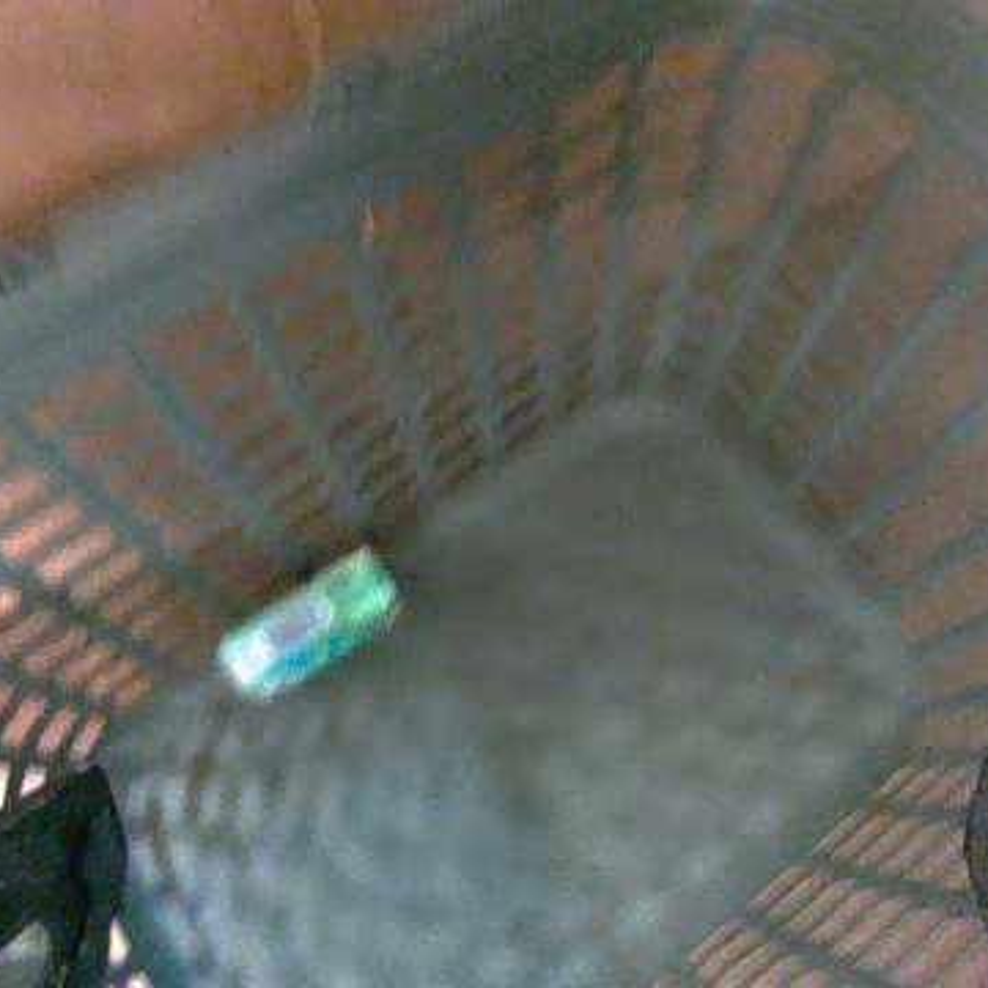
What is the forward (approach-axis) distance from the jaw tips to the gray slotted basket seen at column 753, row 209? Tell me briefly.
The gray slotted basket: 284 millimeters.
By how much, and which way, is the gray slotted basket off to the side of the gripper? Tell me briefly.
77 millimeters to the right.
What vertical correction in the tool frame aligns the tool tip with the gray slotted basket? Tell me briefly.
It's 20 millimeters up.
